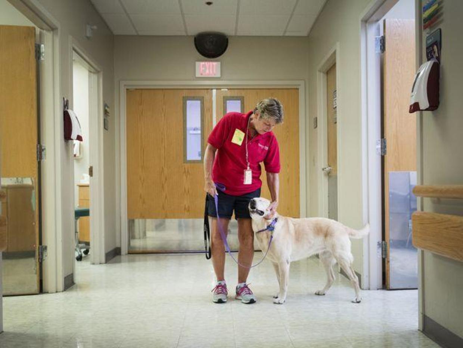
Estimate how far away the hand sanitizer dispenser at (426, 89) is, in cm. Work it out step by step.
Edge pixels: (429, 60), (428, 111)
Physical span ~ 24.3 cm
Span in pixels = sqrt((429 - 428)**2 + (111 - 60)**2) = 51 px
Focal length ~ 410 px
Distance from the camera = focal length * physical span / span in pixels = 410 * 24.3 / 51 = 195.4 cm
